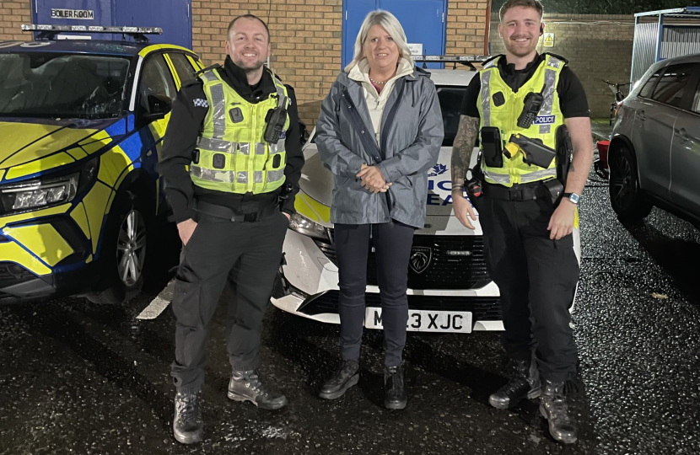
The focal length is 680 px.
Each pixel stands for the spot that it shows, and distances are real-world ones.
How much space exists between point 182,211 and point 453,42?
7.38 m

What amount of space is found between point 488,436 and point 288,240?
4.78ft

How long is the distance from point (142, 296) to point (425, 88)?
2.61m

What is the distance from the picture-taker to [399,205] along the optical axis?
3094 mm

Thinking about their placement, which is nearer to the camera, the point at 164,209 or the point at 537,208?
the point at 537,208

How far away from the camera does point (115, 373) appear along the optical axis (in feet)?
11.7

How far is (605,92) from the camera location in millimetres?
19781

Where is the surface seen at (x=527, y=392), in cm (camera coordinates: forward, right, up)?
(330, 87, -81)

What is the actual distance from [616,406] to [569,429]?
458 mm

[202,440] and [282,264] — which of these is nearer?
[202,440]

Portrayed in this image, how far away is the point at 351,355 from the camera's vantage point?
335 centimetres

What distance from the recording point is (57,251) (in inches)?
145

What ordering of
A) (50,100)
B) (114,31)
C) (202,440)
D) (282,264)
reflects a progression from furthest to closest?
(114,31) → (50,100) → (282,264) → (202,440)

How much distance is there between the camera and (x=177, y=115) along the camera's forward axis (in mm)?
2793

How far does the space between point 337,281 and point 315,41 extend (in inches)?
259

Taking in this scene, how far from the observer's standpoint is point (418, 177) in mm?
3199

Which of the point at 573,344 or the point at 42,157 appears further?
the point at 42,157

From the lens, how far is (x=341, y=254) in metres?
3.21

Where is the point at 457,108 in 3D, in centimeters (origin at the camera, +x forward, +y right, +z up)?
(500, 80, 88)

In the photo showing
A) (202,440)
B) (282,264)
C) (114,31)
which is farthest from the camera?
(114,31)

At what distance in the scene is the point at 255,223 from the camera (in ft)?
9.85

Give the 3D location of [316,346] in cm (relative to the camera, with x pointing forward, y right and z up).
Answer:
(395, -19, -70)

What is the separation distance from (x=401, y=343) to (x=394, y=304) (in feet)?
0.69
